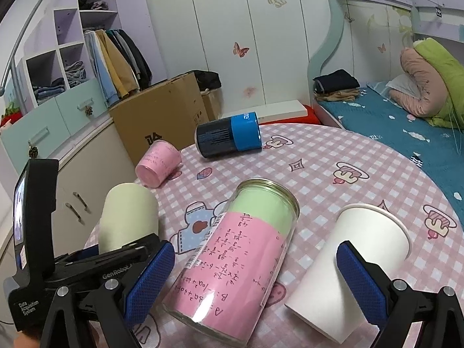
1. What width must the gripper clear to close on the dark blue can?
~6.1 cm
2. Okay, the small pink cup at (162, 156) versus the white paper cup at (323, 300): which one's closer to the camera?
The white paper cup
